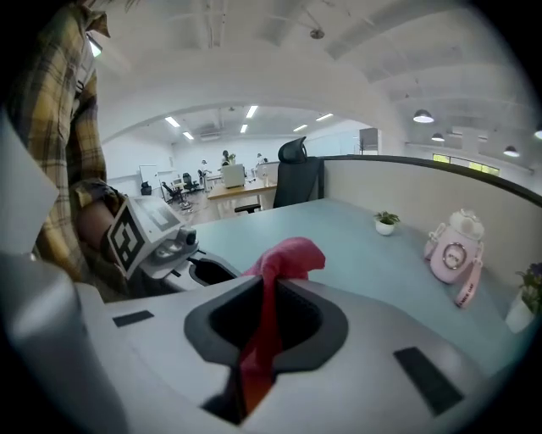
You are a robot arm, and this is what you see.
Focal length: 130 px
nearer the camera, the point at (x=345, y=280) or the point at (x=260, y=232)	The point at (x=345, y=280).
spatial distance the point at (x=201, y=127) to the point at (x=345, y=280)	20 ft.
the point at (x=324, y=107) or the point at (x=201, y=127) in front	The point at (x=324, y=107).
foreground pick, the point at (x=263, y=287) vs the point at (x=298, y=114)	The point at (x=263, y=287).
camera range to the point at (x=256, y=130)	16 ft.
